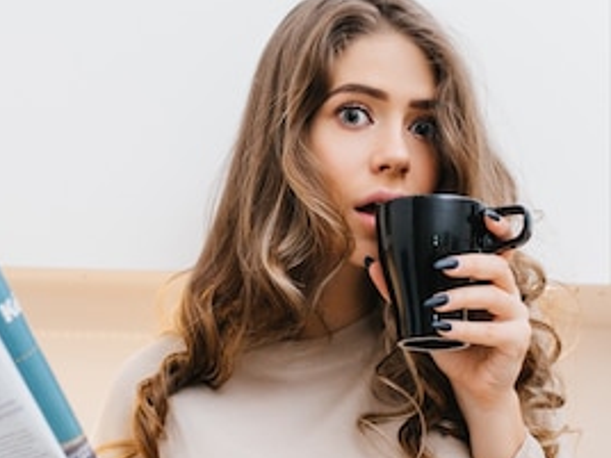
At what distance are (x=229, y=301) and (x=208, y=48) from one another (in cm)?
26

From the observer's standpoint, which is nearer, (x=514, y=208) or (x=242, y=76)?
(x=514, y=208)

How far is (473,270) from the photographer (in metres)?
0.84

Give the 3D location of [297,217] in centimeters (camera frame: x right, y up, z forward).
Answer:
(-1, 1, 102)

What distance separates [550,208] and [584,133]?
0.08m

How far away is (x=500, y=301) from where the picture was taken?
855 millimetres

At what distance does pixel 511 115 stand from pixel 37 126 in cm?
43

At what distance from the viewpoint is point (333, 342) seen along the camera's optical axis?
3.45ft

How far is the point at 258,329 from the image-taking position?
1038 mm

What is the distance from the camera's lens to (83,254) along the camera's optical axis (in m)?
1.15

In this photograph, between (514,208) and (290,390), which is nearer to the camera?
(514,208)

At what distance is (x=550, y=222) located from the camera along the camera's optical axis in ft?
3.68

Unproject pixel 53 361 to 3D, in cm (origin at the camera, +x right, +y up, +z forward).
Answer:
(-28, -15, 145)

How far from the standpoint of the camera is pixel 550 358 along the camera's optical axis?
1052 millimetres

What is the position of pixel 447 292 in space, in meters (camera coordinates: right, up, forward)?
(0.09, -0.04, 0.83)

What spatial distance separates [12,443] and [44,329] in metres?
0.81

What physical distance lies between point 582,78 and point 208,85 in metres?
0.34

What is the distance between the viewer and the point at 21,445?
663mm

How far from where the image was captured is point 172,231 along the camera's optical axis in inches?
45.5

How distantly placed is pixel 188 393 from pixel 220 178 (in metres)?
0.21
